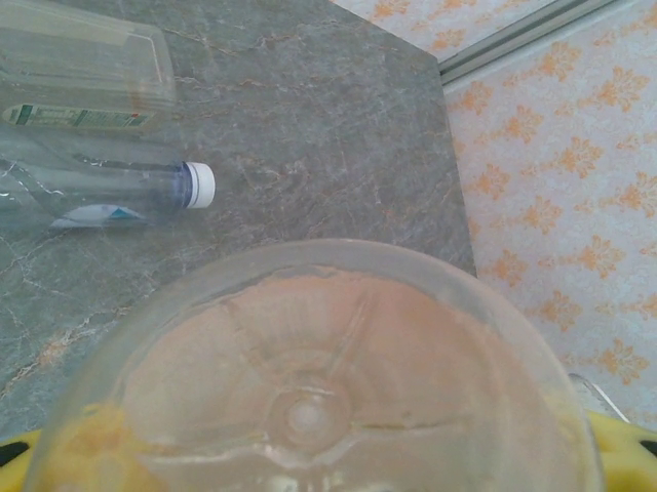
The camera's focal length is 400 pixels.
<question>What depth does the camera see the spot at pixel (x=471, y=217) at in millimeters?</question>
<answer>674</answer>
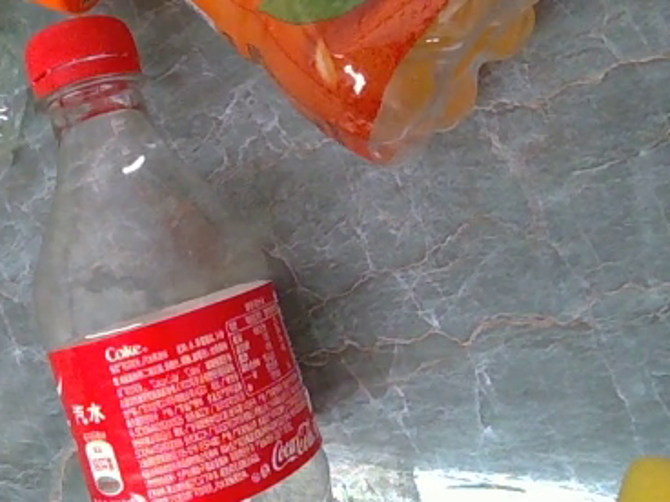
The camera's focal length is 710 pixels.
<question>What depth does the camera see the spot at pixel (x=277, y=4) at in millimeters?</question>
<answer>134</answer>
